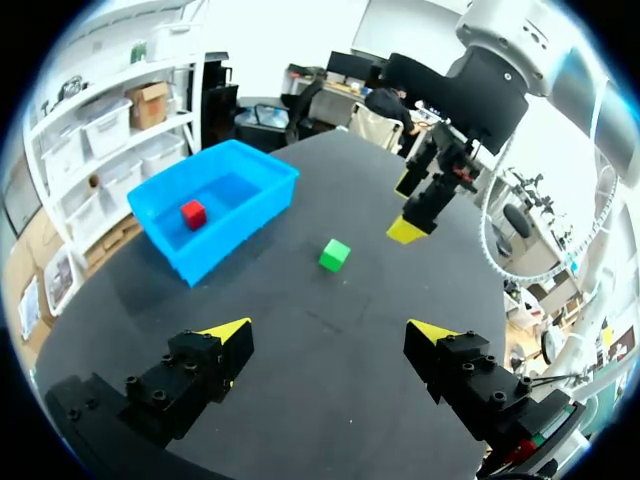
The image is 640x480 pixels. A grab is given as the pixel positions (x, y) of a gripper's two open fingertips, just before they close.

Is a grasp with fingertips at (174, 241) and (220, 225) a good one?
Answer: No

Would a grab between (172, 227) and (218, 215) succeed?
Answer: Yes

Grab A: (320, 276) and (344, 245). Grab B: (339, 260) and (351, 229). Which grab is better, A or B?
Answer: A

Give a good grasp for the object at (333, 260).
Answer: [[317, 249], [348, 268]]

